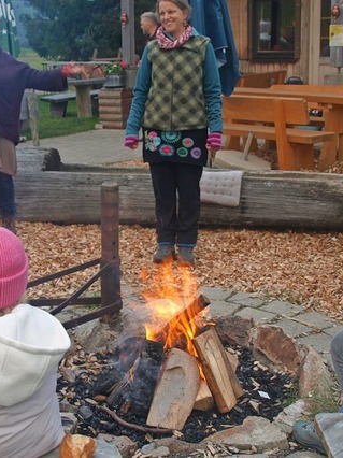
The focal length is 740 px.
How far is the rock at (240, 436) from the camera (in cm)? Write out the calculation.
Edges: (205, 439), (288, 446)
Physical span ≈ 35.7 cm
Span in pixels = √((288 − 205)² + (446 − 439)²) = 83 px
Distance from the camera = focal length × physical span / span in pixels = 740 × 35.7 / 83 = 318.3 cm
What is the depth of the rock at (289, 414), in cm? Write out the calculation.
Edges: (279, 427), (306, 402)
Physical span ≈ 16.6 cm
Span in pixels = √((306 − 279)² + (427 − 402)²) = 37 px
Distance from the camera = focal length × physical span / span in pixels = 740 × 16.6 / 37 = 332.0 cm
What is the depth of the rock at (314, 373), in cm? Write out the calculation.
Edges: (310, 347), (310, 398)
Physical span ≈ 24.6 cm
Span in pixels = 398 − 347 = 51 px
Distance from the camera = focal length × physical span / span in pixels = 740 × 24.6 / 51 = 356.9 cm
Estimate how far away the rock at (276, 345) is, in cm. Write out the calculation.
Edges: (253, 328), (299, 363)
Physical span ≈ 31.9 cm
Span in pixels = √((299 − 253)² + (363 − 328)²) = 58 px
Distance from the camera = focal length × physical span / span in pixels = 740 × 31.9 / 58 = 407.0 cm
